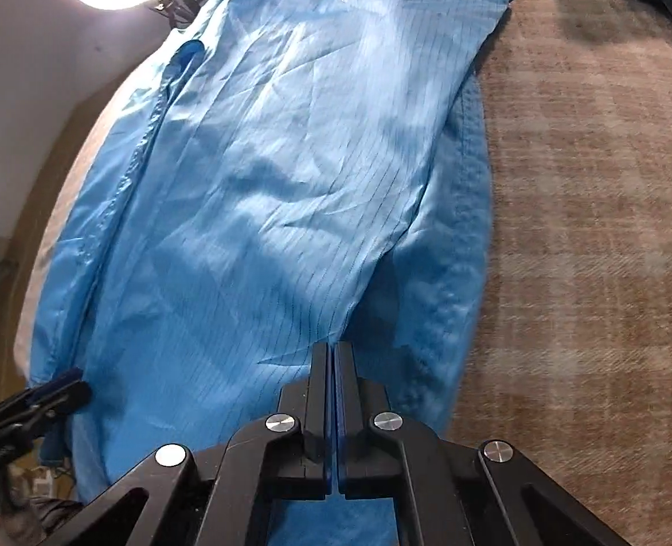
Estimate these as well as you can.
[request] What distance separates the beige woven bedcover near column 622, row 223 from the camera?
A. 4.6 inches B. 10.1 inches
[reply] A
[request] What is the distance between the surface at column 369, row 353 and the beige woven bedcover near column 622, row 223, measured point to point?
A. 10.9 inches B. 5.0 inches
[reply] B
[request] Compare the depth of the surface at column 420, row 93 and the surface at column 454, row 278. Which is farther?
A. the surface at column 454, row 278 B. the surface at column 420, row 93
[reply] B
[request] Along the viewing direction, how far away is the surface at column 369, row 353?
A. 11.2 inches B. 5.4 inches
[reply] B
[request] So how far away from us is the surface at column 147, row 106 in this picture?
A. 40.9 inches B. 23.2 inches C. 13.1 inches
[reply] C
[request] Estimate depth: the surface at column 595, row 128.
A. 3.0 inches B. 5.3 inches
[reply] B
